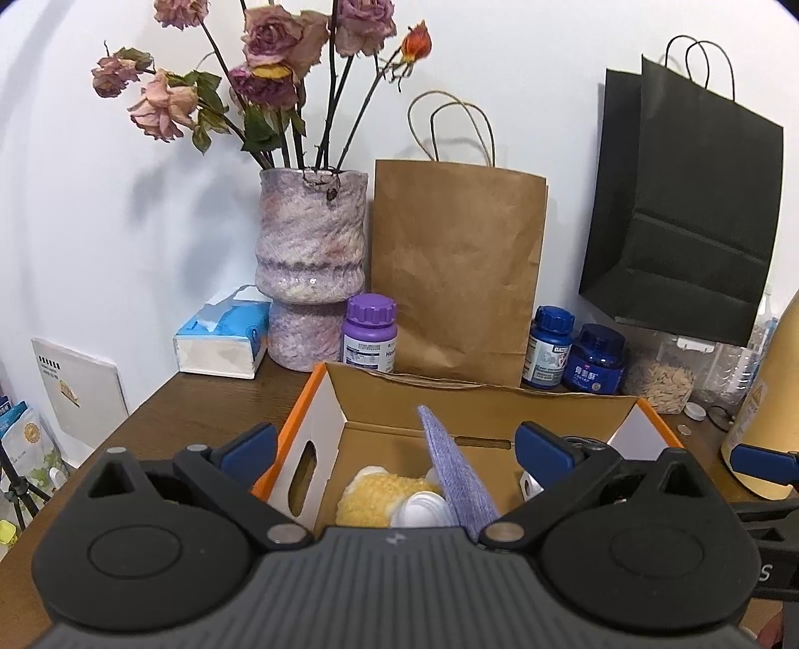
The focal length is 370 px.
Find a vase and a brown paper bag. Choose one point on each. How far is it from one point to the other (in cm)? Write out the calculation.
Vase: pixel (312, 239), depth ≈ 36.8 cm
Brown paper bag: pixel (456, 233), depth ≈ 40.1 cm
Difference across the image ≈ 15.3 cm
Depth difference = 40.1 - 36.8 = 3.3 cm
Total distance = √(difference across the image² + depth difference²) = √(15.3² + 3.3²) = 15.7 cm
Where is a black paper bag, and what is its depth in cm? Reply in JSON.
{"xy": [689, 176], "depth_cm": 30.1}
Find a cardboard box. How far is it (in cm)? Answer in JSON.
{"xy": [350, 420], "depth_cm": 35.2}
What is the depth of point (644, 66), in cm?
26.7
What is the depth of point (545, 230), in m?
0.454
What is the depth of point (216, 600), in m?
0.038
